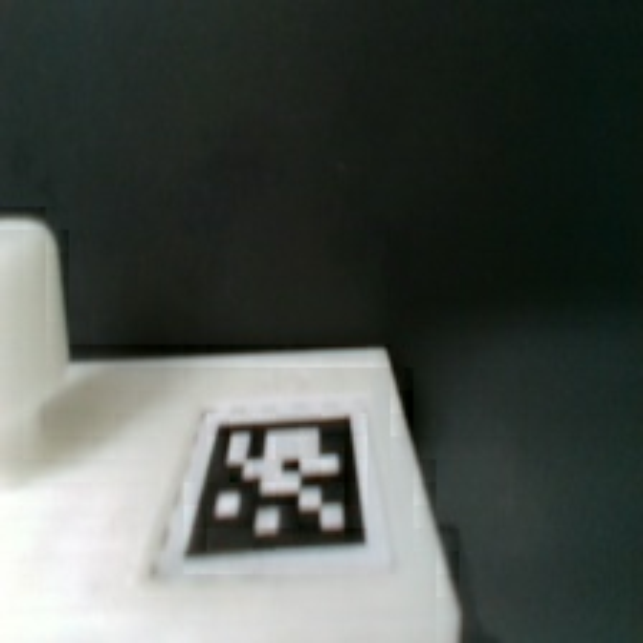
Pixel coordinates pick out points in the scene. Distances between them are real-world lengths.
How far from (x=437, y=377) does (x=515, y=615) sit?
3.7cm

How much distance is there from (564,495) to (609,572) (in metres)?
0.016

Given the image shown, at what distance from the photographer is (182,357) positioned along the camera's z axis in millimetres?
87

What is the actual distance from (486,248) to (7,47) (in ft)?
0.281

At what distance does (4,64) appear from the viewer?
0.076 metres

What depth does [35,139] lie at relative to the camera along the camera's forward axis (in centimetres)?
7.9

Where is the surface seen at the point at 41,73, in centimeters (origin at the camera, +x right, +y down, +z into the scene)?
(-4.8, -2.3, 7.7)

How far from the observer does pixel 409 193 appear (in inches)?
3.24

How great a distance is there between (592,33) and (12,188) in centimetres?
10.2

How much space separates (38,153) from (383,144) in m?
0.060

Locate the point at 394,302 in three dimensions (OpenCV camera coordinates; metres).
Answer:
(0.013, -0.001, 0.086)

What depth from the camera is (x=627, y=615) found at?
10.0 cm

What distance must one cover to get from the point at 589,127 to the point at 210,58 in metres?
0.067

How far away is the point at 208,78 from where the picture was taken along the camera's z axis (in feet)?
0.255

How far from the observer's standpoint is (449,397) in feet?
0.294

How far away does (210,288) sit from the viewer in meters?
0.084

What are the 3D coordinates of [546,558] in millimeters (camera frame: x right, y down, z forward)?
(47, 29, 97)

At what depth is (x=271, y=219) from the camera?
8.2 cm
